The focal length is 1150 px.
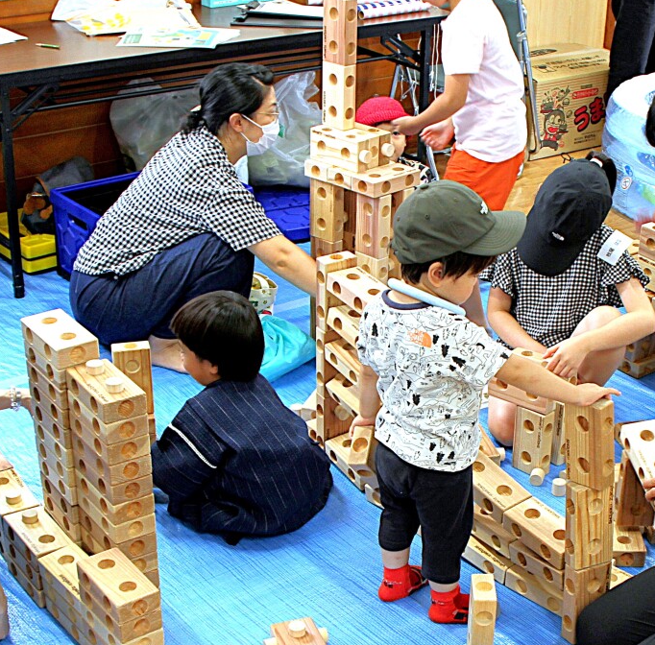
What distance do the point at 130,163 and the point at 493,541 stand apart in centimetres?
287

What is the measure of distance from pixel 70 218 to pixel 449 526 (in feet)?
7.70

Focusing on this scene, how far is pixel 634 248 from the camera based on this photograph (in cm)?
391

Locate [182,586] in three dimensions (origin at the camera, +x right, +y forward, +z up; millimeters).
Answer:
(-340, 2716, -623)

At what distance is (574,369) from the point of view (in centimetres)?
288

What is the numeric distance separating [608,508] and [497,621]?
1.35 feet

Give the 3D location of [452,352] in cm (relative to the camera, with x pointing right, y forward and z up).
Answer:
(25, 228, -6)

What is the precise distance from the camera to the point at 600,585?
8.20ft

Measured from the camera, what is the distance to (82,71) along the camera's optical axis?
163 inches

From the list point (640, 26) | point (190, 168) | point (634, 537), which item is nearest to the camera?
point (634, 537)

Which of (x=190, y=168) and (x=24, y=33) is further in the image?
(x=24, y=33)

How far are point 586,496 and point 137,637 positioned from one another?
959 mm

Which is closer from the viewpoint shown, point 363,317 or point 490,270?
point 363,317

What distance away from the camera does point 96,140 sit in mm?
4991

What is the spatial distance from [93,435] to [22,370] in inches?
58.3

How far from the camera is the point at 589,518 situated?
2.40 metres

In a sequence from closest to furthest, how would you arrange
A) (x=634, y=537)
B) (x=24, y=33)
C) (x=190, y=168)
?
(x=634, y=537), (x=190, y=168), (x=24, y=33)

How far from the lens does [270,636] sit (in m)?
2.54

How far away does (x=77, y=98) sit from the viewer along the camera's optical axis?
15.4ft

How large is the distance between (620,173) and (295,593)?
3.25 m

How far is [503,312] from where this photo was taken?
321cm

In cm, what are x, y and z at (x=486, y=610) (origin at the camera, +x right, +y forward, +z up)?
(33, 235, -60)

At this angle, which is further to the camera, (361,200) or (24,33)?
(24,33)
